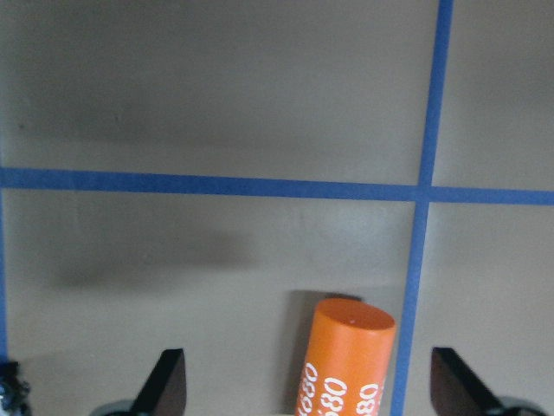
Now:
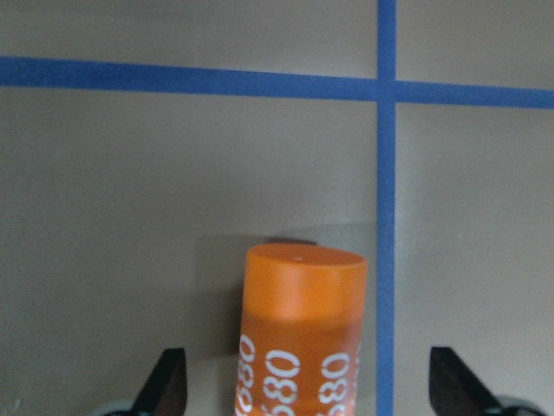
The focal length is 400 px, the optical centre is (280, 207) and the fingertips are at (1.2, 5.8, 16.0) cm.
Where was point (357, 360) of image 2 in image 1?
[382, 387]
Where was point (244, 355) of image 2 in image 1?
[309, 376]
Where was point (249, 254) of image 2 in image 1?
[316, 310]
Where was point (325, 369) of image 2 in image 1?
[362, 393]
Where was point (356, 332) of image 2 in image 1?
[384, 370]
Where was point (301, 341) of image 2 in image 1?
[348, 374]
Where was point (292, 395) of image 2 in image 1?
[339, 406]
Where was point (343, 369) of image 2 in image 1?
[373, 393]
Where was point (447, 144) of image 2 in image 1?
[466, 232]
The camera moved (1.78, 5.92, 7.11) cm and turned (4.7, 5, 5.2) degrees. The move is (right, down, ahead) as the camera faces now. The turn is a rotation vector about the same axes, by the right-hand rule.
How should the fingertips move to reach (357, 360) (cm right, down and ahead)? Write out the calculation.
Match in image 1: (382, 387)
Lens distortion: small
Without the rotation = (382, 387) rotated by (-4.7, -5, -5.2) degrees = (366, 415)
Shift in y = 415 - 360 = 55 px
Pixels from centre = 415 - 207 = 208 px
Depth = (focal length × move down - pixels from centre × move ahead) / shift = (400 × 5.92 - 208 × 7.11) / 55 = (2368 - 1478.88) / 55 = 889.12 / 55 = 16.2 cm
Right of the camera = (x - centre x) × depth / focal length = (357 - 280) × 16.2 / 400 = 3.1 cm
Down from the camera = (y - centre y) × depth / focal length = (360 - 207) × 16.2 / 400 = 6.2 cm
From the fingertips = (right, down, depth) - fingertips = (3.1, 6.2, 16.2) - (1.2, 5.8, 16.0) = (1.9, 0.4, 0.2) cm
Between the fingers? yes
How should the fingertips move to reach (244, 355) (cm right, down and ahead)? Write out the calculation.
Match in image 1: (309, 376)
Lens distortion: small
Without the rotation = (309, 376) rotated by (-4.7, -5, -5.2) degrees = (292, 413)
Shift in y = 413 - 355 = 58 px
Pixels from centre = 413 - 207 = 206 px
Depth = (focal length × move down - pixels from centre × move ahead) / shift = (400 × 5.92 - 206 × 7.11) / 58 = (2368 - 1464.66) / 58 = 903.34 / 58 = 15.6 cm
Right of the camera = (x - centre x) × depth / focal length = (244 - 280) × 15.6 / 400 = -1.4 cm
Down from the camera = (y - centre y) × depth / focal length = (355 - 207) × 15.6 / 400 = 5.8 cm
From the fingertips = (right, down, depth) - fingertips = (-1.4, 5.8, 15.6) - (1.2, 5.8, 16.0) = (-2.6, 0.0, -0.4) cm
Between the fingers? maybe
